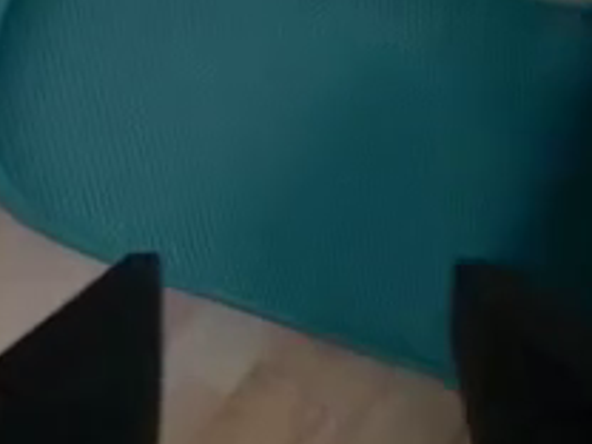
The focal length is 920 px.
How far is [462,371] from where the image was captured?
105mm

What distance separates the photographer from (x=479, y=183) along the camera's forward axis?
222mm

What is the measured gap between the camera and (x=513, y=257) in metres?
0.227

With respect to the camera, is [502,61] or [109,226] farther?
[502,61]

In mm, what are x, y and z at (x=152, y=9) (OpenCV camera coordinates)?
(-29, -42, 178)

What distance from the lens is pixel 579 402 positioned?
0.255 ft

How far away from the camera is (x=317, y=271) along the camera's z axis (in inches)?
8.36

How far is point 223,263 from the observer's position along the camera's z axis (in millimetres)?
201

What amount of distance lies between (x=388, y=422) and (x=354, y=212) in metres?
0.071

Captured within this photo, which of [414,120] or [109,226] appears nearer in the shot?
[109,226]

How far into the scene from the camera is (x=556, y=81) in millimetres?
222

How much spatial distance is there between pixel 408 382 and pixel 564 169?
0.071 m

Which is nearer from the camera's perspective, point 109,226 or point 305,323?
point 109,226

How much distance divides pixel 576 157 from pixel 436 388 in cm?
7.5

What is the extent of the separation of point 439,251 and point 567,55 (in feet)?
0.182

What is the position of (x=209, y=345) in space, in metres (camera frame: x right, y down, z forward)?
(-0.021, 0.030, 0.225)

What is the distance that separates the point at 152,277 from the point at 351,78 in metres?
0.115

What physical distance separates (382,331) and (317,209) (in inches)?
1.45

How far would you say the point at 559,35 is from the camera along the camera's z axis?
0.720 feet

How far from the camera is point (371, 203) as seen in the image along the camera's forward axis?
0.213 metres

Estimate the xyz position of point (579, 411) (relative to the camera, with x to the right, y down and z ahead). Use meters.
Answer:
(0.023, 0.015, 0.078)
